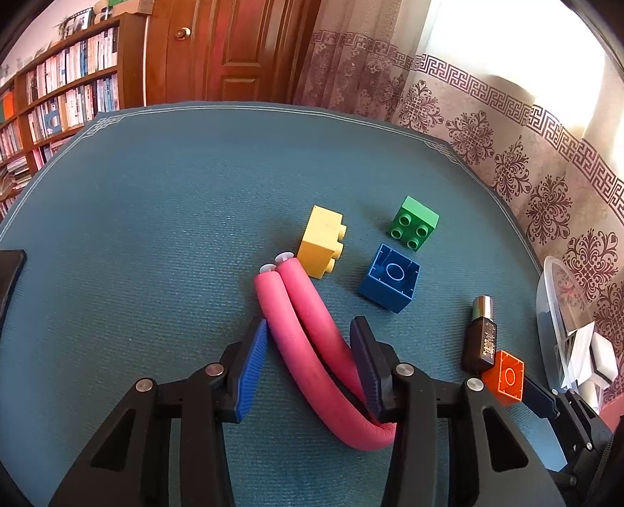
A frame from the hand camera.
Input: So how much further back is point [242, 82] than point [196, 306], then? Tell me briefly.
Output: 82.0 cm behind.
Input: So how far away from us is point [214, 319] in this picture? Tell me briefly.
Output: Close to 12.3 cm.
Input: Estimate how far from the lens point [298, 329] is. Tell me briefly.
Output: 11.4 cm, roughly.
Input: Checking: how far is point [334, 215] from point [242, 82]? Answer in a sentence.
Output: My estimate is 119.1 cm.
